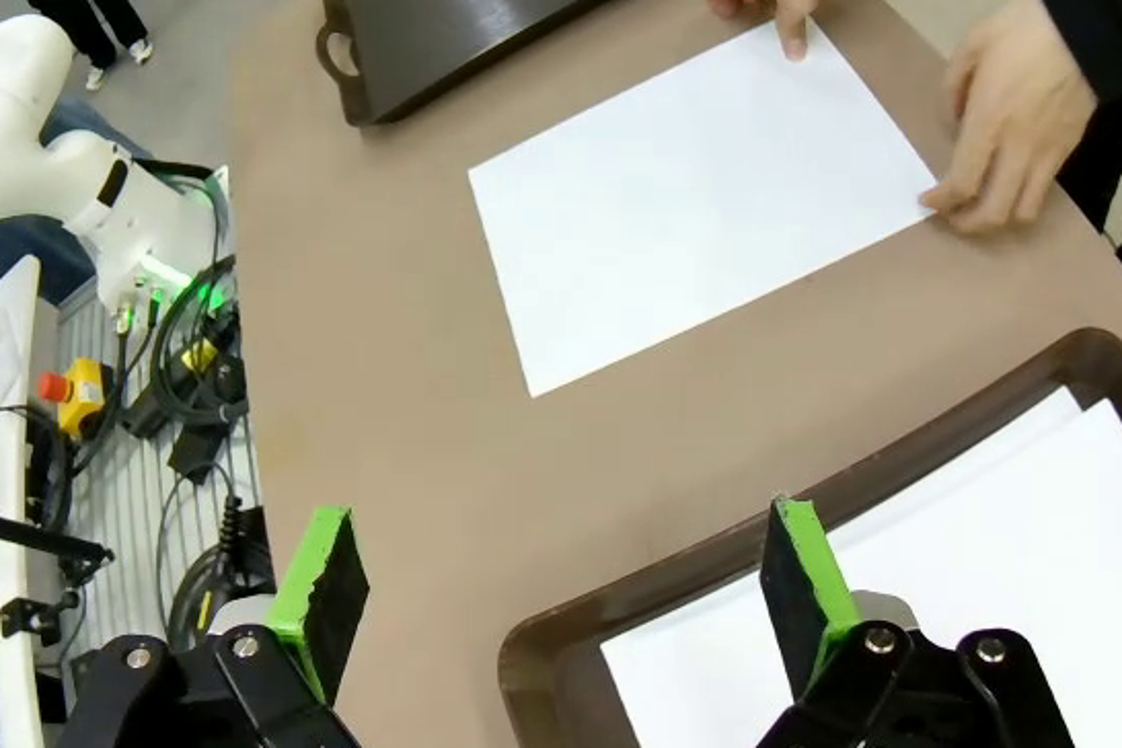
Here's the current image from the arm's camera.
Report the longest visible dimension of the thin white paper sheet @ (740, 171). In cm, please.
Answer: 29.7
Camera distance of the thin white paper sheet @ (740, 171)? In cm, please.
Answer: 49.2
